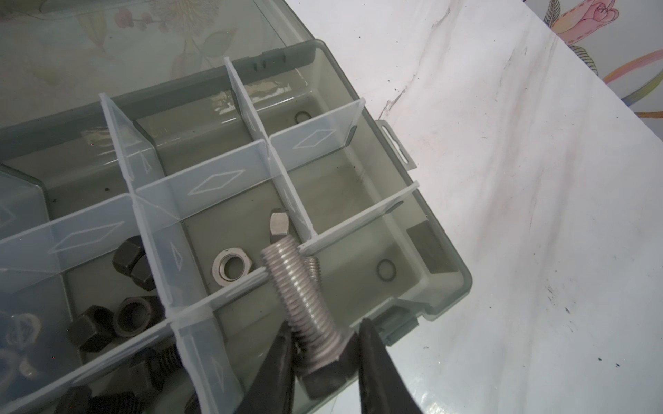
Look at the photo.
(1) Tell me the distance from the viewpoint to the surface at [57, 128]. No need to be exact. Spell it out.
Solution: Five inches
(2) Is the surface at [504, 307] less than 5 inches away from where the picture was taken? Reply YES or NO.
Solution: NO
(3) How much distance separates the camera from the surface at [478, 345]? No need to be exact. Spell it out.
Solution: Seven inches
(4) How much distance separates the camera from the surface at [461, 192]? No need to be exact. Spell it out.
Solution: Eight inches
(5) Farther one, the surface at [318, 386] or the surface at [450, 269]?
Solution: The surface at [450, 269]
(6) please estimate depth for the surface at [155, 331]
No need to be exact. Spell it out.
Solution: Four inches
